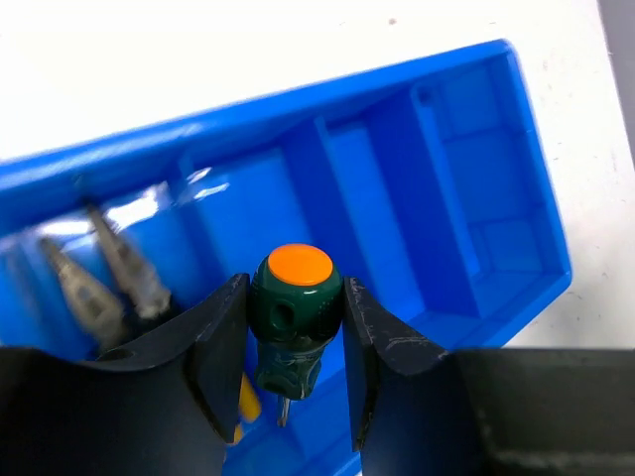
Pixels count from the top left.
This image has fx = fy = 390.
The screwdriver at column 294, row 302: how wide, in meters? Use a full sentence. The screwdriver at column 294, row 302 is approximately 0.03 m in width.
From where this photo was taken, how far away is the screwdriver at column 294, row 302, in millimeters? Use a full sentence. The screwdriver at column 294, row 302 sits 121 mm from the camera.
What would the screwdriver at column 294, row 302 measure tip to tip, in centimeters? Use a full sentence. From one end to the other, the screwdriver at column 294, row 302 is roughly 6 cm.
